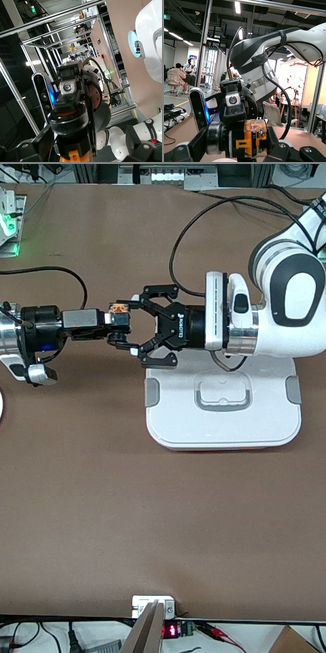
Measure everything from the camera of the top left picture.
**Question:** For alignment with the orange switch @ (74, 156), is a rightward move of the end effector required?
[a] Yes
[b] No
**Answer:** b

